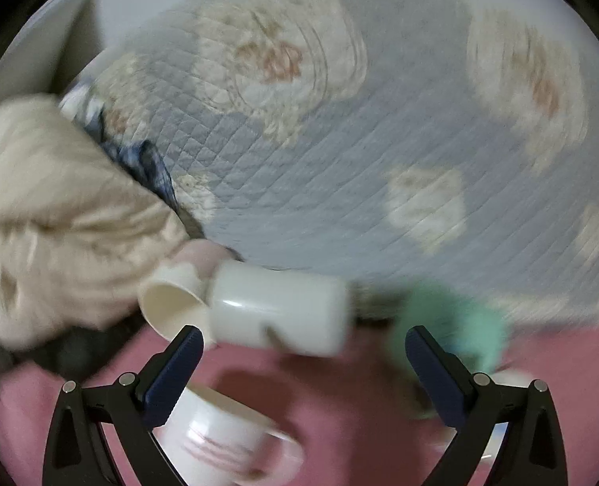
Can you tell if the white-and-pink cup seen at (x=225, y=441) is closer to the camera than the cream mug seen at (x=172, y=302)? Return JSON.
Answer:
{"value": true}
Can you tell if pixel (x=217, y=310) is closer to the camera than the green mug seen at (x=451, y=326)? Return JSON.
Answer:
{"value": false}
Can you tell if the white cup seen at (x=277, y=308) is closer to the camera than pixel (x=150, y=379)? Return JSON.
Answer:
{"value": false}
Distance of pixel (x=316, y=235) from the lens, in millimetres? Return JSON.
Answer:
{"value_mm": 266}
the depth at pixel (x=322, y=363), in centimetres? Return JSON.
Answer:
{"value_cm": 20.9}
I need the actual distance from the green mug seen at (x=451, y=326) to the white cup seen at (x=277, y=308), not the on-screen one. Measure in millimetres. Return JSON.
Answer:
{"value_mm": 130}
